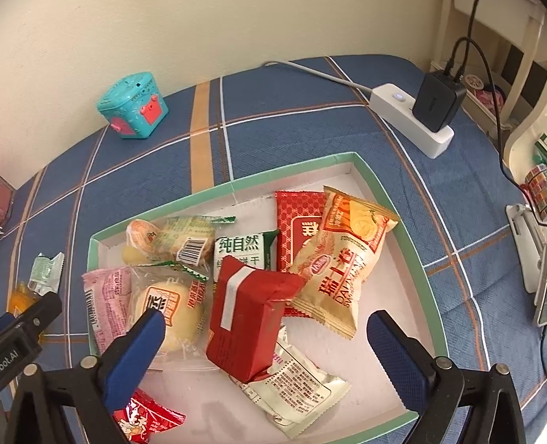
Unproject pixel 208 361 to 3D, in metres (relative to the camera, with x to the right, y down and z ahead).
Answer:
(-0.048, 0.103, 0.153)

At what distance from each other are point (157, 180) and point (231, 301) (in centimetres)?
19.6

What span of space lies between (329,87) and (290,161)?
0.17m

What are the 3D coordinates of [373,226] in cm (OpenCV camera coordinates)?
(7.1, 0.3, 16.2)

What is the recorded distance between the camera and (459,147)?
0.25 m

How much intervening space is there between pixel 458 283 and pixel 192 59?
481 millimetres

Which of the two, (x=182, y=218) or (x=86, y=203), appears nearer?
(x=182, y=218)

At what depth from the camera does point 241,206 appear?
0.23 metres

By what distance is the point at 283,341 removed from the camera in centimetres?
15.6

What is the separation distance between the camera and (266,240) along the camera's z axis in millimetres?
191

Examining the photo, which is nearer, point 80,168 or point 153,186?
point 153,186

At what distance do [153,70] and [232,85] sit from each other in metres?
0.15

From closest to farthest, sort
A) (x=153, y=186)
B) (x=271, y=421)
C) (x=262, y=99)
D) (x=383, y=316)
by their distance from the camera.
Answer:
(x=383, y=316)
(x=271, y=421)
(x=153, y=186)
(x=262, y=99)

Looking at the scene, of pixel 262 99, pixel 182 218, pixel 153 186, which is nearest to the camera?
pixel 182 218

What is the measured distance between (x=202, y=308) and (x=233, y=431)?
0.11 meters

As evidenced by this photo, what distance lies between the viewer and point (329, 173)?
0.760 ft

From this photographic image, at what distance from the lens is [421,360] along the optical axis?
6.1 centimetres

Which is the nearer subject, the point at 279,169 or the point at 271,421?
the point at 271,421

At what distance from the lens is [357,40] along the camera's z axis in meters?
0.34

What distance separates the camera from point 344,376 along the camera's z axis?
15.4cm

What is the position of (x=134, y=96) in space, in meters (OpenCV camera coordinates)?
(-0.185, -0.175, 0.259)

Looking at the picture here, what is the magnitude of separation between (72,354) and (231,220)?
252mm

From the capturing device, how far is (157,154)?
0.29m
